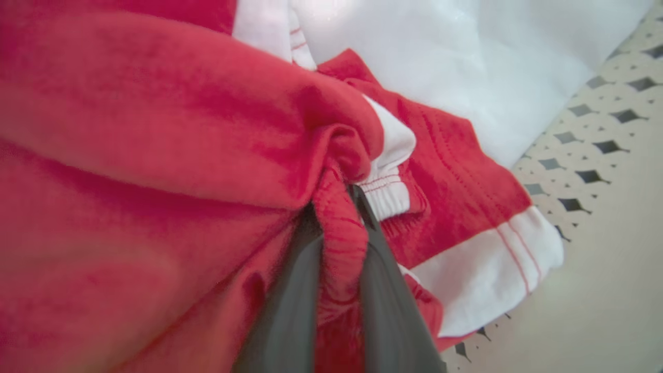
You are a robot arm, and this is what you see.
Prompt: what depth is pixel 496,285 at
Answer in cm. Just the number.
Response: 9.2

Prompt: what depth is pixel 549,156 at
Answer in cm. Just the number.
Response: 11.1

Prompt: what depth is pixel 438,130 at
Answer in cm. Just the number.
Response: 11.2

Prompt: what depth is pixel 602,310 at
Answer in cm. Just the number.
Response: 8.0

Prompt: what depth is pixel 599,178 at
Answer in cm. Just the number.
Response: 9.3

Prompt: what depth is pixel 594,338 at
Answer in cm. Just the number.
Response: 7.9

